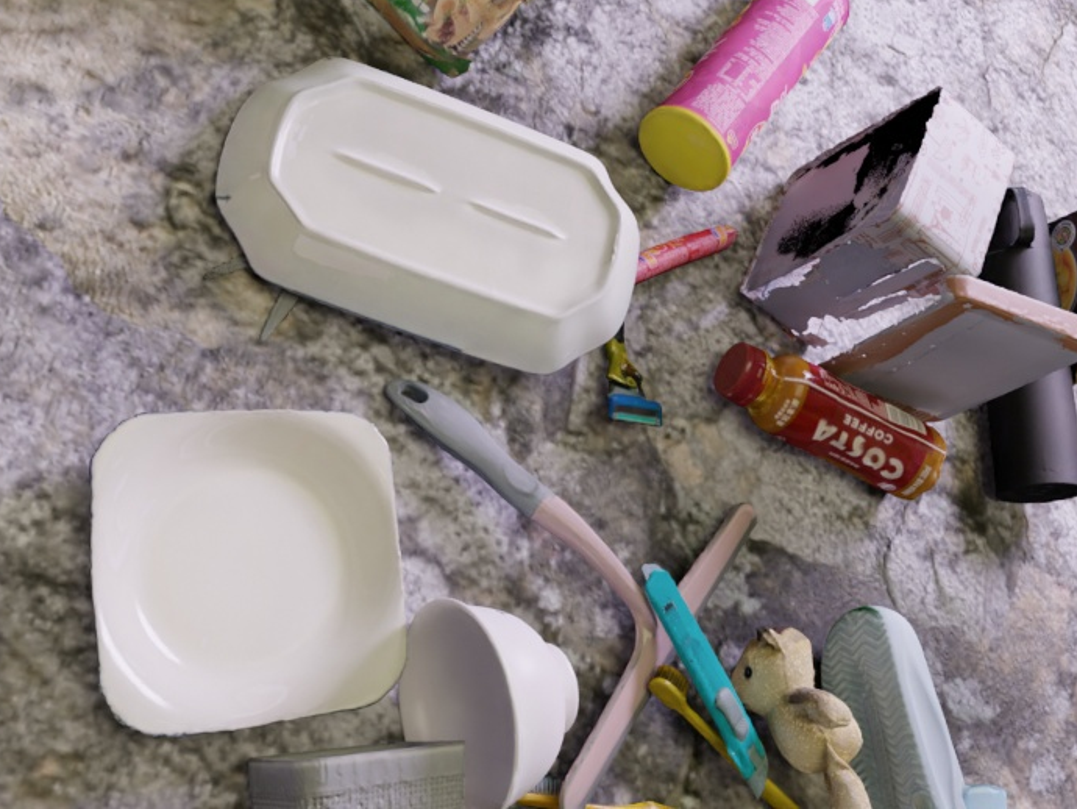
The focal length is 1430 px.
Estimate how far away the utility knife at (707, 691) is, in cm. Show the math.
Opposite edges: (647, 563), (763, 787)
True size parallel to the image plane ~ 15.2 cm
Size in pixels = sqrt((763 - 647)**2 + (787 - 563)**2) = 252 px
Distance = focal length * true size / size in pixels = 1430 * 15.2 / 252 = 86.3 cm
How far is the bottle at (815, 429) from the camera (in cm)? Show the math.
Opposite edges: (718, 360), (941, 473)
True size parallel to the image plane ~ 17.4 cm
Size in pixels = sqrt((941 - 718)**2 + (473 - 360)**2) = 250 px
Distance = focal length * true size / size in pixels = 1430 * 17.4 / 250 = 99.5 cm
